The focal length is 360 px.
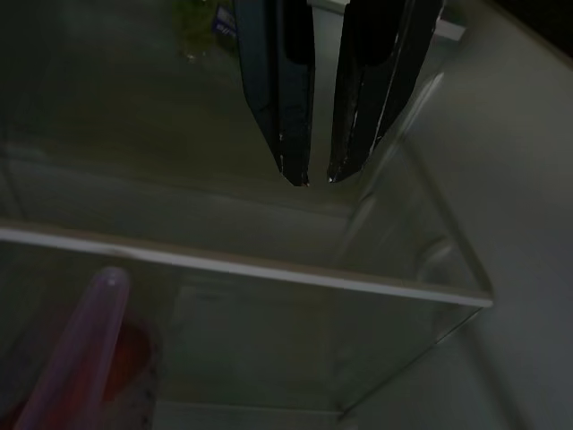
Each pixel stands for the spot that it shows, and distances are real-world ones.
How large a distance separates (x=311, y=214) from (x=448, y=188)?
0.677 feet

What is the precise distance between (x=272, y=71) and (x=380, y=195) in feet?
1.220

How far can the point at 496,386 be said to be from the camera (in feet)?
0.742

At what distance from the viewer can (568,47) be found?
227 millimetres

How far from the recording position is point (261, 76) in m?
0.070

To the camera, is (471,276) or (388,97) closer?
(388,97)

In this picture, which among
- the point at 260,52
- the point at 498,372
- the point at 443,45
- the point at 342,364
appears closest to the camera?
the point at 260,52

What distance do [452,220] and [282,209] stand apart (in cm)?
22.8

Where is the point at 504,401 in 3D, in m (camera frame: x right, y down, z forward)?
(0.138, 0.113, 0.221)

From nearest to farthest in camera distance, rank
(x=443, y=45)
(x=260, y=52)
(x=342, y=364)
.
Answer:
(x=260, y=52) < (x=443, y=45) < (x=342, y=364)

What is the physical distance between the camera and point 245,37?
0.215ft

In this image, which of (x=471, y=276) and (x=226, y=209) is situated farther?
(x=226, y=209)

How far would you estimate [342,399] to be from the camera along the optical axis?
42.0 centimetres

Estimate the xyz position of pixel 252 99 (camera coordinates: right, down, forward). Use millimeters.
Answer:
(-7, -26, 75)

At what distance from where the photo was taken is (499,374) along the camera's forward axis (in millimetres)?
225

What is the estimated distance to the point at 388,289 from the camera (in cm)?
20.7

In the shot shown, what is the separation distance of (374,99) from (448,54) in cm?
31.0

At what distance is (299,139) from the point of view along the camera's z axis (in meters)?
0.082

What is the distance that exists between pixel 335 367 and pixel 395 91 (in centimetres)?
42.7

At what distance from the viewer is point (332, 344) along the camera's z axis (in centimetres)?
46.3

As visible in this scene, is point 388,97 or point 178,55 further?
point 178,55

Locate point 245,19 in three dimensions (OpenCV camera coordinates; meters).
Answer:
(-0.007, -0.036, 0.063)

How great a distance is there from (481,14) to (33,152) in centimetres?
46.6
